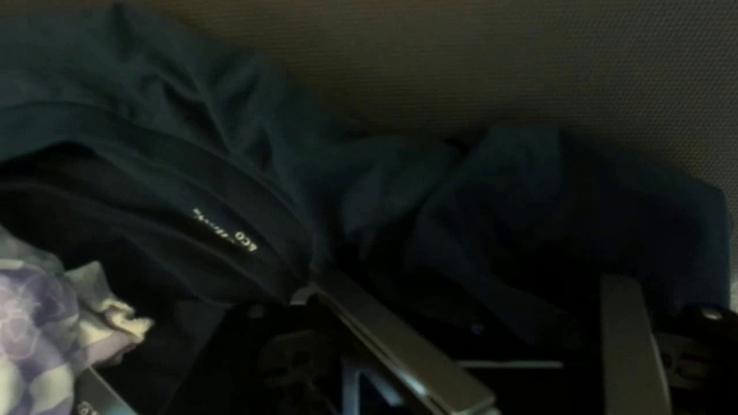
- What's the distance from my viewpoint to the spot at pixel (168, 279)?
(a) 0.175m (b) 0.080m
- a
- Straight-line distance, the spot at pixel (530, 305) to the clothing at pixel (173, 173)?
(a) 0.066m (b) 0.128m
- b
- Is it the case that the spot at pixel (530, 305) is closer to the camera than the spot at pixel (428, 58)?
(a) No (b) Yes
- b
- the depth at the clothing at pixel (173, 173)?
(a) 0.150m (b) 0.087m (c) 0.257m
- a
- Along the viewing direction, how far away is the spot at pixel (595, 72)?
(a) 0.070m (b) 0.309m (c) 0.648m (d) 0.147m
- d
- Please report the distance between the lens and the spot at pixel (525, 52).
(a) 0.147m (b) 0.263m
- a
